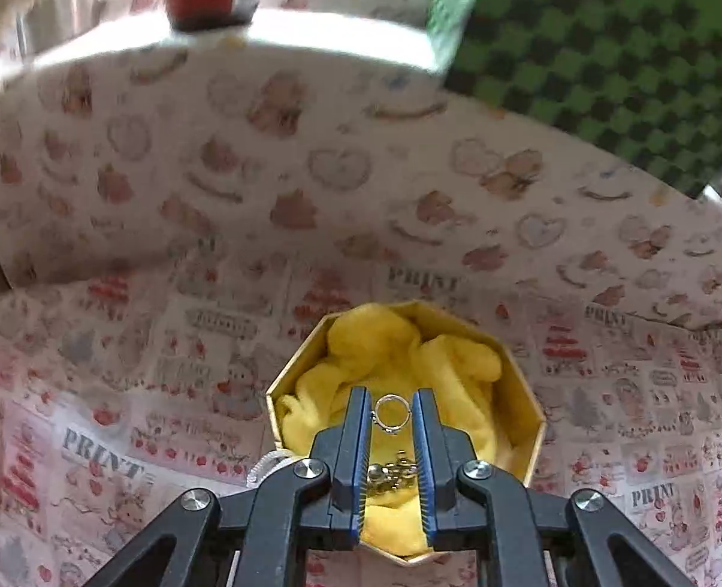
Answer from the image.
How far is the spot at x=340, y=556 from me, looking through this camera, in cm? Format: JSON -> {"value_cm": 13.8}
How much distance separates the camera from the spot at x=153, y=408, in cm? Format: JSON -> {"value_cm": 17.0}
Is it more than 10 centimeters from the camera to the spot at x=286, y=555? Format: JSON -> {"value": false}
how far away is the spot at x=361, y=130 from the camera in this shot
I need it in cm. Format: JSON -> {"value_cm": 17.7}
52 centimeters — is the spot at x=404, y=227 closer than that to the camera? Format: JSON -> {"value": true}
